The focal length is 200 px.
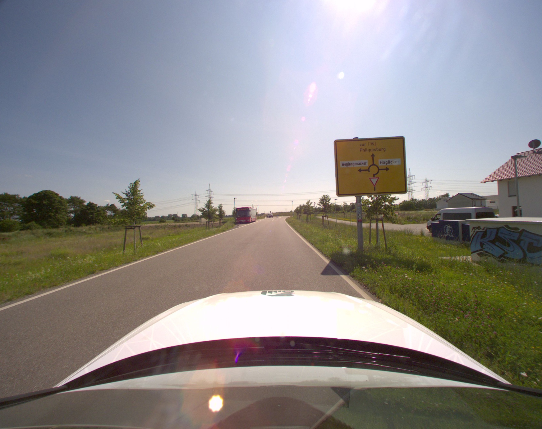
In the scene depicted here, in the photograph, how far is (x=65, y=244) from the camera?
30369mm

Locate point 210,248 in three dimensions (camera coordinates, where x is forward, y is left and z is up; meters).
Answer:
(9.27, 2.93, -1.60)

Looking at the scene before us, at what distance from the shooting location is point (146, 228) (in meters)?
68.4

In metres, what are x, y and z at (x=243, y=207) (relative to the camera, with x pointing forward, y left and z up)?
(37.40, 5.73, 1.07)

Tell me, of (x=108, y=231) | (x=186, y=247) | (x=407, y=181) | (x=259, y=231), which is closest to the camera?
(x=407, y=181)

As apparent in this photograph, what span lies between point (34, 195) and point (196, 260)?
92.0m

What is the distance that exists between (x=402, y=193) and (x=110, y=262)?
1177cm

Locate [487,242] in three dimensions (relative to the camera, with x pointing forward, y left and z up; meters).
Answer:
(8.38, -8.78, -1.20)

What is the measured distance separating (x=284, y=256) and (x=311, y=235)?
17.1 ft

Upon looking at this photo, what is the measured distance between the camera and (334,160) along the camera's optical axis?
28.6 ft

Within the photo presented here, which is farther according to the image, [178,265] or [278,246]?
[278,246]

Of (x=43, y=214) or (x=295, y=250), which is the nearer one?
(x=295, y=250)

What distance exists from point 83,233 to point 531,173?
80.4 metres

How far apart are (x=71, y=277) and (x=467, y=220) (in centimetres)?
1460

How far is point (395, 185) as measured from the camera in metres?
8.65

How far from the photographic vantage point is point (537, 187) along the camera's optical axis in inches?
726

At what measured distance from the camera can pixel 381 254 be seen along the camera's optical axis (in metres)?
7.52

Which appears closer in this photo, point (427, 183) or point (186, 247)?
point (427, 183)

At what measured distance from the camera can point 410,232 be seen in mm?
18892

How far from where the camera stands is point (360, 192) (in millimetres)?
8684

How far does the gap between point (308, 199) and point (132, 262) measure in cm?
3318

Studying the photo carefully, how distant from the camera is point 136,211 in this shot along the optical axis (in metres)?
11.0

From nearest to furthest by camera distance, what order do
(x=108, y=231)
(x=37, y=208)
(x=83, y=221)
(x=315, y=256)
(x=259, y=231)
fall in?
(x=315, y=256) → (x=259, y=231) → (x=108, y=231) → (x=37, y=208) → (x=83, y=221)
